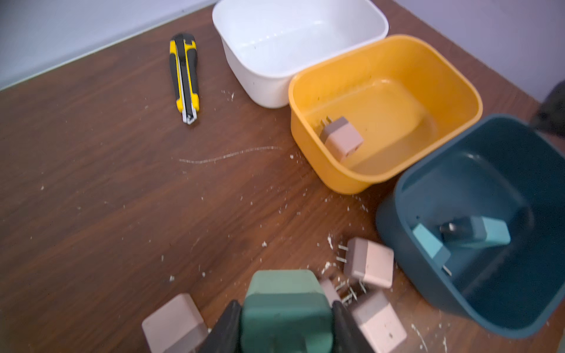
Of the two, the bare counter at <107, 198> and the yellow box at <309, 100>, the one nearest the camera is the bare counter.
The z-distance from the camera to the knife at <184, 76> is 11.5 inches.
Weighing the green plug at <283, 293> against the blue box at <394, 213> for camera distance, the nearer is the green plug.
